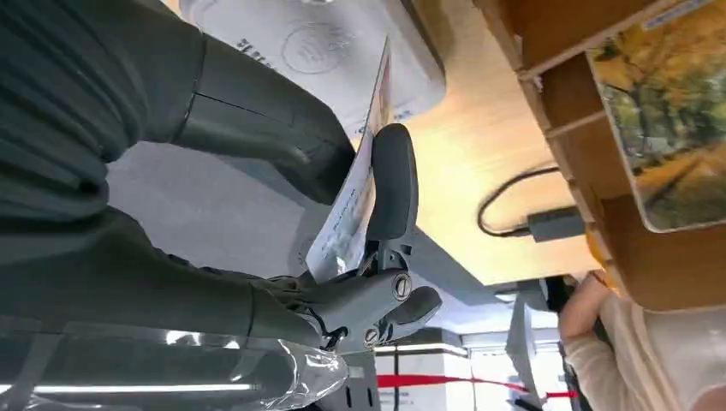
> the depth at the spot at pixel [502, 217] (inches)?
16.0
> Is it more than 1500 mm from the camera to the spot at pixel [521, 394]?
Yes.
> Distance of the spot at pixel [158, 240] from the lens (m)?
2.492
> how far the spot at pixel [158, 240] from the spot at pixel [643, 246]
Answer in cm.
277.2
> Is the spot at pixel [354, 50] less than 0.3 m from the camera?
Yes.
